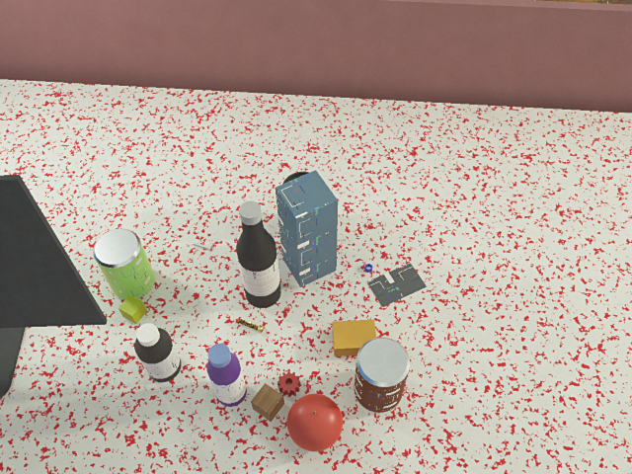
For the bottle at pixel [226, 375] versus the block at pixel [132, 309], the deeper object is the block.
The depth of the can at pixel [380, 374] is 882 mm.
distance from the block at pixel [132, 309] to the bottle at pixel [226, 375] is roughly 238 mm
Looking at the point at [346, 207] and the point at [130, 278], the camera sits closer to the point at [130, 278].
